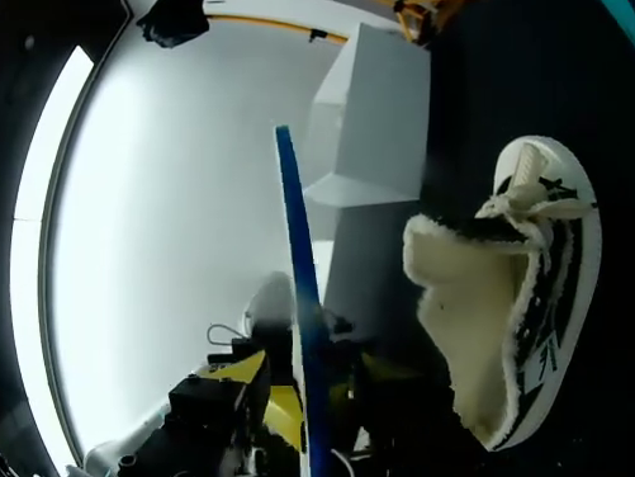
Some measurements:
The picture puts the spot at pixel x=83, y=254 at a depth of 1.28 meters.
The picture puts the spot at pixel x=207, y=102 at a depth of 1.47 meters.
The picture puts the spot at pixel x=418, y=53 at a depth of 0.36 meters.
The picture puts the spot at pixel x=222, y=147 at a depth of 1.51 meters.
